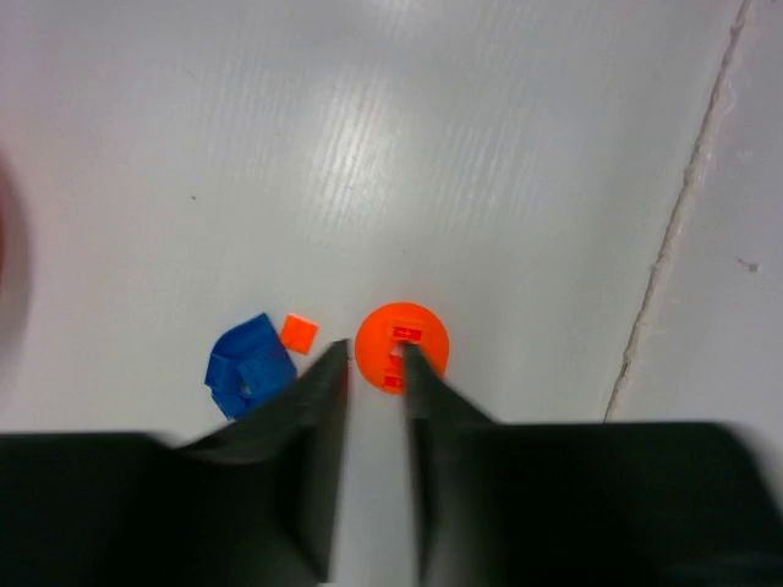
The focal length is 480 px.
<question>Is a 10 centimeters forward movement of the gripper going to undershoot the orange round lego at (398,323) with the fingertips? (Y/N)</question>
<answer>N</answer>
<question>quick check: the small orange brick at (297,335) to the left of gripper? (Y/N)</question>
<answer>Y</answer>
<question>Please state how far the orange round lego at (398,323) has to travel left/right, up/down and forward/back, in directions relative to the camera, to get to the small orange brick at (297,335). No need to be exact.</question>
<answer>left by 5 centimeters, down by 1 centimeter, forward by 1 centimeter</answer>
